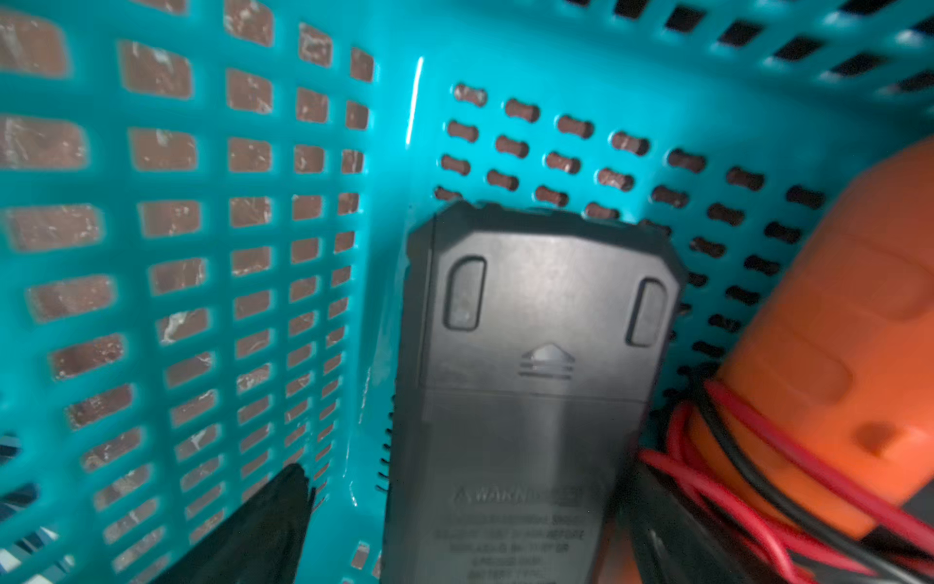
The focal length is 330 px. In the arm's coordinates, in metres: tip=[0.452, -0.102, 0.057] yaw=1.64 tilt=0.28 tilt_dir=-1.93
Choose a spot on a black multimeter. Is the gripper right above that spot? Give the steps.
Black multimeter: pixel (546, 312)
Where the gripper would land: (466, 475)
Gap right in the picture: about 0.019 m
Gap up in the picture: about 0.051 m
Picture right, in the arm's axes = (cos(yaw), sin(yaw)) = (cos(1.64), sin(1.64)) = (-0.069, 0.998)
Picture up, in the arm's axes = (-sin(yaw), cos(yaw)) = (-0.998, -0.069)
Move = gap right * picture right + gap up * picture up = 0.019 * (-0.069, 0.998) + 0.051 * (-0.998, -0.069) = (-0.052, 0.015) m
Goal = tip + move = (0.452, -0.102) + (-0.052, 0.015) = (0.400, -0.087) m
Distance to move = sqrt((-0.052)^2 + 0.015^2) = 0.054 m
Lined up (within 0.02 m)? 0.054 >= 0.02, so no
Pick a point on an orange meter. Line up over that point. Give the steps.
Orange meter: pixel (834, 302)
Where the gripper would land: (466, 475)
Gap right in the picture: about 0.070 m
Gap up in the picture: about 0.057 m
Picture right, in the arm's axes = (cos(yaw), sin(yaw)) = (cos(1.64), sin(1.64)) = (-0.069, 0.998)
Picture up, in the arm's axes = (-sin(yaw), cos(yaw)) = (-0.998, -0.069)
Move = gap right * picture right + gap up * picture up = 0.070 * (-0.069, 0.998) + 0.057 * (-0.998, -0.069) = (-0.062, 0.066) m
Goal = tip + move = (0.452, -0.102) + (-0.062, 0.066) = (0.390, -0.036) m
Distance to move = sqrt((-0.062)^2 + 0.066^2) = 0.091 m
Lined up to begin with (within 0.02 m)? 0.091 >= 0.02, so no
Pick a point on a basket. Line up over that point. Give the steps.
Basket: pixel (395, 125)
Where the gripper would land: (466, 475)
Gap right in the picture: about -0.032 m
Gap up in the picture: about 0.090 m
Picture right, in the arm's axes = (cos(yaw), sin(yaw)) = (cos(1.64), sin(1.64)) = (-0.069, 0.998)
Picture up, in the arm's axes = (-sin(yaw), cos(yaw)) = (-0.998, -0.069)
Move = gap right * picture right + gap up * picture up = -0.032 * (-0.069, 0.998) + 0.090 * (-0.998, -0.069) = (-0.088, -0.038) m
Goal = tip + move = (0.452, -0.102) + (-0.088, -0.038) = (0.364, -0.140) m
Distance to move = sqrt((-0.088)^2 + (-0.038)^2) = 0.096 m
Lined up to begin with (within 0.02 m)? 0.096 >= 0.02, so no
